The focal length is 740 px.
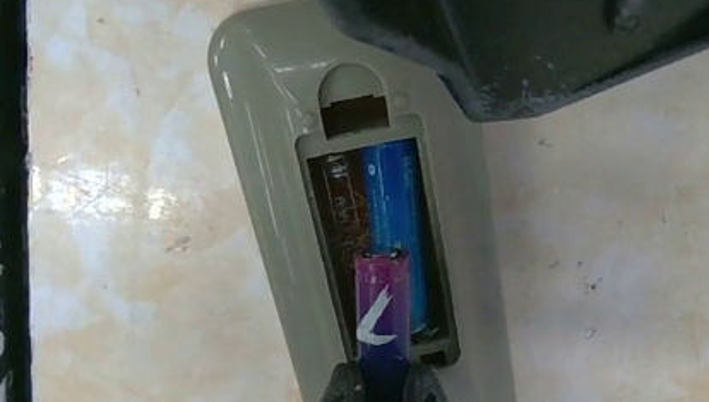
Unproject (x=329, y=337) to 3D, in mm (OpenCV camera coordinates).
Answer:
(-5, 29, 154)

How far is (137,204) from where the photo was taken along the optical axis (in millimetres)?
164

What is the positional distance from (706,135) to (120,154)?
0.130m

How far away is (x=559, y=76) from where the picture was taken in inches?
3.91

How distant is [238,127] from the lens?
141mm

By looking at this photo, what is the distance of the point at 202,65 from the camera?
15.5 centimetres

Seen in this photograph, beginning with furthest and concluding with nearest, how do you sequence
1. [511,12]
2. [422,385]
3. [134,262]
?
[134,262] → [422,385] → [511,12]

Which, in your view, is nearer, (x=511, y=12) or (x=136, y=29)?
(x=511, y=12)

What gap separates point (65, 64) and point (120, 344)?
6.4 cm

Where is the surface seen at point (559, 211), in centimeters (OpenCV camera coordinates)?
(4.8, 0.3, 17.1)

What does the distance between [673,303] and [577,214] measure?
38mm

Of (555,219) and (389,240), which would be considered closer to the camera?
(389,240)

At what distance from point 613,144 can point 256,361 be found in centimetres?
9.8

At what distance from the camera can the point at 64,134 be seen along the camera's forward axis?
0.518 feet

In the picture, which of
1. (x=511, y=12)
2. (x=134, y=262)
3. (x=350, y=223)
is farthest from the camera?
(x=134, y=262)

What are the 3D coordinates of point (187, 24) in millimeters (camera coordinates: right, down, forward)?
(-32, -34, 153)

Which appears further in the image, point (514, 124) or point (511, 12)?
point (514, 124)

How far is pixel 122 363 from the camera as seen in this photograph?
0.579 ft

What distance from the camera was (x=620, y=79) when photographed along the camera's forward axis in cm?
10.1

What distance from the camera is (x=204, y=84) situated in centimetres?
15.6

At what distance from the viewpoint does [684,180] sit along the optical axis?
0.171 meters

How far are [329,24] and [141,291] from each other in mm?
76

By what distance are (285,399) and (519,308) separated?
0.205ft
